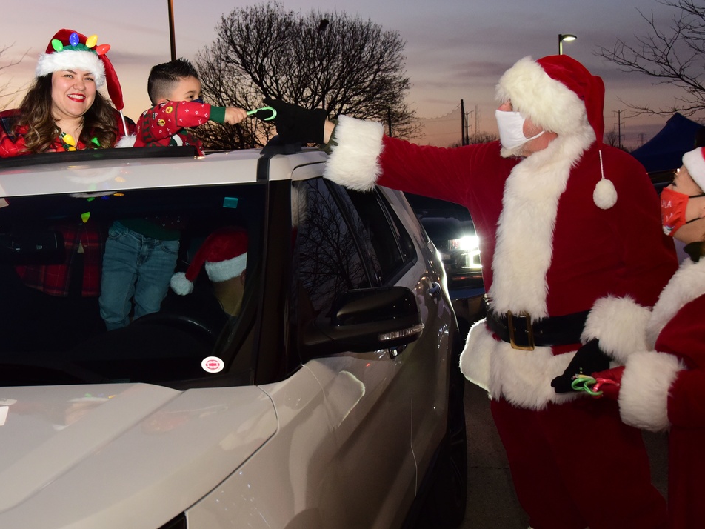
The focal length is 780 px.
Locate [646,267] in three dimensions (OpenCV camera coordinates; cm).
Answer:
(97, 1, 256)

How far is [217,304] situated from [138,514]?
830 mm

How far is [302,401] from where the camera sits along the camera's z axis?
182 cm

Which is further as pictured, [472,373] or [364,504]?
[472,373]

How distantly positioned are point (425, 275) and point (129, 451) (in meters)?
2.11

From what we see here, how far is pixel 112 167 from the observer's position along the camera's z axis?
238 centimetres

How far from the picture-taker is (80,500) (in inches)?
52.9

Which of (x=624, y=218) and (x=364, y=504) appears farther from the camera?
(x=624, y=218)

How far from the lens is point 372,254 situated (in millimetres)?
2853

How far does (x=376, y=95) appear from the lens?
1449 inches

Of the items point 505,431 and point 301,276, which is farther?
point 505,431

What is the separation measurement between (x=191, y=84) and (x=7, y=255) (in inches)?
69.8

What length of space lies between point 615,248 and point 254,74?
3393 cm

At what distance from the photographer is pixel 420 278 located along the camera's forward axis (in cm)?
332

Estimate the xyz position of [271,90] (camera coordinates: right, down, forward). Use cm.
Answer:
(-360, -771, 3468)

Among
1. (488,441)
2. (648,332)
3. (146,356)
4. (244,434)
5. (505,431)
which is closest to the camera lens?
(244,434)

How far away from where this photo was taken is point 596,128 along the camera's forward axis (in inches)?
104

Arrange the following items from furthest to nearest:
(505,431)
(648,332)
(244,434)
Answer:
(505,431) > (648,332) > (244,434)

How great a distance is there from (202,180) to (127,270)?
39cm

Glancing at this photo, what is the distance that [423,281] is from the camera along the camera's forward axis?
10.9ft

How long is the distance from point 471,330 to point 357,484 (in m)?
1.19

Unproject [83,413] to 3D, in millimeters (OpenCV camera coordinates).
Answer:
(-566, 312, 1645)

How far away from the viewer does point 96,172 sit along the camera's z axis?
236 centimetres
